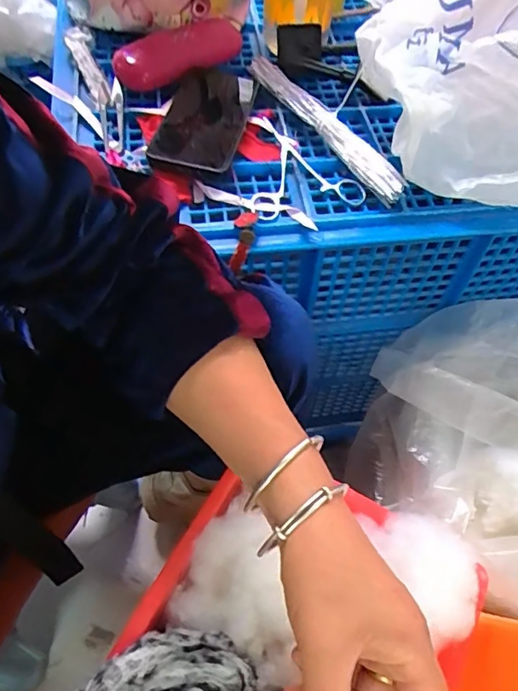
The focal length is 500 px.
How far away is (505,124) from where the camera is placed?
47.3cm

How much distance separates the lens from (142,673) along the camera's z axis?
0.345 metres

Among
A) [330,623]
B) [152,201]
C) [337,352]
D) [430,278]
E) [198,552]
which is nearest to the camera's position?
[330,623]

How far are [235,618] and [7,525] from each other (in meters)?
0.204

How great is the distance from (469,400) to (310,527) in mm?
318

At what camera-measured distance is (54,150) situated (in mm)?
303

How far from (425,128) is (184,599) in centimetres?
45.7

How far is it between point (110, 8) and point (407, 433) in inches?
22.39

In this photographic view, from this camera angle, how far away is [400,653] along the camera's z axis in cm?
23.7

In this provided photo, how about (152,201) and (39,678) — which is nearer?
(152,201)

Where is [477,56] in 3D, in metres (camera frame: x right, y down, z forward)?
(0.191, -0.245, 0.452)

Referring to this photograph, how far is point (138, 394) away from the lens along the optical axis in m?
0.376

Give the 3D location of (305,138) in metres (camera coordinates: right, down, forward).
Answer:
(0.051, -0.213, 0.554)

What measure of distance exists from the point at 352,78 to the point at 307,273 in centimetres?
24.1

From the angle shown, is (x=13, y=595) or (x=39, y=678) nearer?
(x=13, y=595)

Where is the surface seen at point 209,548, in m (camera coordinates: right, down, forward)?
(-0.040, 0.169, 0.401)

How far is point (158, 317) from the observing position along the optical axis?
0.352m

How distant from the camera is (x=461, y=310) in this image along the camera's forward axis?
1.793 ft

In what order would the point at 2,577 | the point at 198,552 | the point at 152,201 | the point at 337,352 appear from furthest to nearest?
the point at 337,352 > the point at 2,577 > the point at 198,552 > the point at 152,201

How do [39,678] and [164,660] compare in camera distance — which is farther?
[39,678]

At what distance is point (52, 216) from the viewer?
308mm

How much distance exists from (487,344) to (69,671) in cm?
70.8

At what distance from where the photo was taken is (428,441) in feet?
1.762
